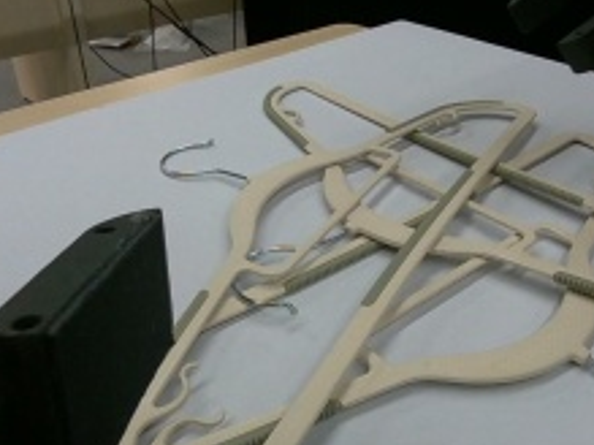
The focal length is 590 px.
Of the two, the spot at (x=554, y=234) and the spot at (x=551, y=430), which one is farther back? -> The spot at (x=554, y=234).
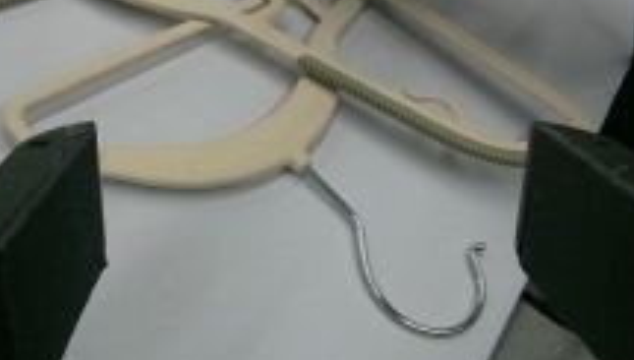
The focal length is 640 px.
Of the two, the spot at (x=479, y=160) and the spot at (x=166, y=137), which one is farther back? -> The spot at (x=479, y=160).
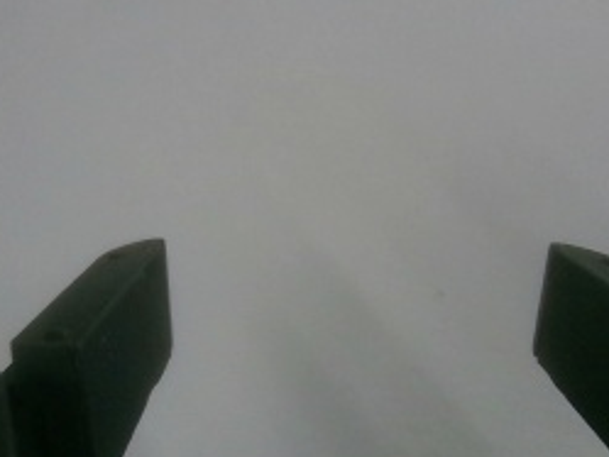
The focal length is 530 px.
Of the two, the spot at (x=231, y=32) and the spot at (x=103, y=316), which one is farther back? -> The spot at (x=231, y=32).
